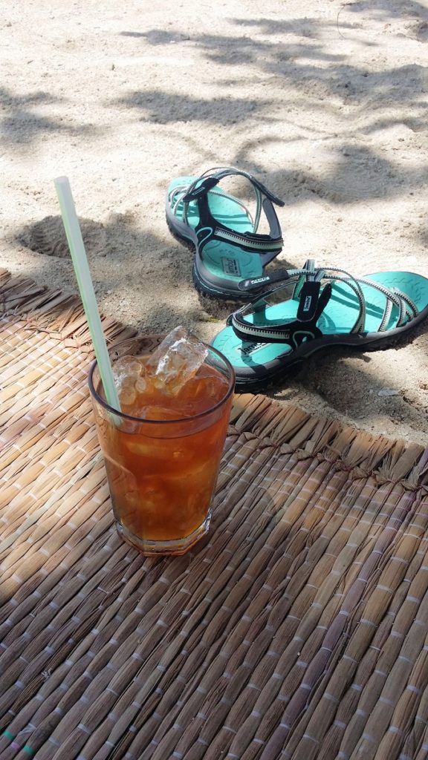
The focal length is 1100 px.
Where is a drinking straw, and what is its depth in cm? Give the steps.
Location: (86, 286)
Endpoints: (59, 177), (114, 407)
Size in pixels = √((114 - 59)² + (407 - 177)²) = 236 px
True size ≈ 11.8 cm
Depth = focal length × true size / size in pixels = 1100 × 11.8 / 236 = 55.0 cm
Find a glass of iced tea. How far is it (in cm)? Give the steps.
Location: (162, 439)
Endpoints: (160, 553), (164, 337)
Size in pixels = √((164 - 160)² + (553 - 337)²) = 216 px
True size ≈ 12.6 cm
Depth = focal length × true size / size in pixels = 1100 × 12.6 / 216 = 64.2 cm
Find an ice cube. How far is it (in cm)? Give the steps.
Location: (175, 361)
Endpoints: (157, 387), (193, 335)
Size in pixels = √((193 - 157)² + (387 - 335)²) = 63 px
True size ≈ 3.8 cm
Depth = focal length × true size / size in pixels = 1100 × 3.8 / 63 = 66.3 cm
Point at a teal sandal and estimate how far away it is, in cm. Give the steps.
Location: (222, 231)
Endpoints: (195, 178), (247, 297)
Size in pixels = √((247 - 195)² + (297 - 178)²) = 130 px
True size ≈ 14.1 cm
Depth = focal length × true size / size in pixels = 1100 × 14.1 / 130 = 119.3 cm
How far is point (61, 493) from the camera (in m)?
0.69
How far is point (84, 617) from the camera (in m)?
0.62
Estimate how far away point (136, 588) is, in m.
0.64
